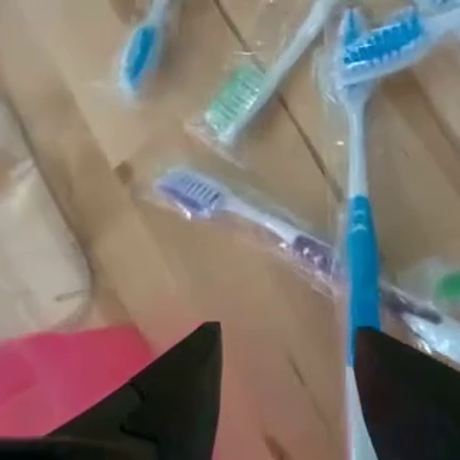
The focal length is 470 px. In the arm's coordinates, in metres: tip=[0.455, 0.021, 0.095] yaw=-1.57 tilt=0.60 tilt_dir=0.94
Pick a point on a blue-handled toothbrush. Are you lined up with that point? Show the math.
Blue-handled toothbrush: pixel (358, 245)
Going straight down, the gripper lands at: (361, 314)
Error right in the picture ≈ -0.001 m
Error up in the picture ≈ 0.024 m
Picture right, in the arm's axes = (cos(yaw), sin(yaw)) = (cos(-1.57), sin(-1.57)) = (0.001, -1.000)
Picture up, in the arm's axes = (-sin(yaw), cos(yaw)) = (1.000, 0.001)
Move = error right × picture right + error up × picture up = -0.001 × (0.001, -1.000) + 0.024 × (1.000, 0.001) = (0.024, 0.001) m
Target = tip + move = (0.455, 0.021) + (0.024, 0.001) = (0.479, 0.022) m
Length of the move = √(0.024² + 0.001²) = 0.024 m
Lined up (within 0.02 m)? 0.024 ≥ 0.02, so no
